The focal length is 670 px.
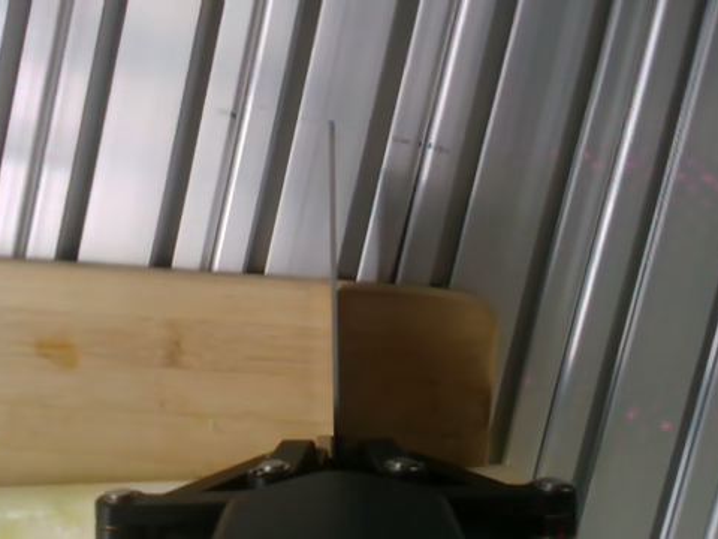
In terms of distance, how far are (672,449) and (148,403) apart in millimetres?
224

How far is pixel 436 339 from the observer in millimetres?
281

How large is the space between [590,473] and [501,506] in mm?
196

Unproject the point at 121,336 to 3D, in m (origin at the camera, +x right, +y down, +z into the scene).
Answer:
(-0.097, 0.027, 0.277)

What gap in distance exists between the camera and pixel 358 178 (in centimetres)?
28.5

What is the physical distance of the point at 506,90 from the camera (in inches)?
11.12

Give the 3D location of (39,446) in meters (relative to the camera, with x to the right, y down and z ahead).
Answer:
(-0.132, 0.073, 0.281)

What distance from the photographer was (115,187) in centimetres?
28.5

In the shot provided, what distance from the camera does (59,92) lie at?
28.2 centimetres

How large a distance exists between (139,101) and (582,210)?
0.192 metres

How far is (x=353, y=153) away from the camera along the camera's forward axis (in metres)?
0.284

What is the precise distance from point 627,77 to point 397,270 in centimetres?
12.4

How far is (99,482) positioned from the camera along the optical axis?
282 mm

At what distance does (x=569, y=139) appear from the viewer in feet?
0.933

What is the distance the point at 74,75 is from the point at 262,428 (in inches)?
6.57

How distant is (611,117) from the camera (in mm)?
284

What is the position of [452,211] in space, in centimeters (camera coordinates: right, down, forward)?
(4.0, -2.4, 28.7)

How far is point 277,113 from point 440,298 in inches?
4.07
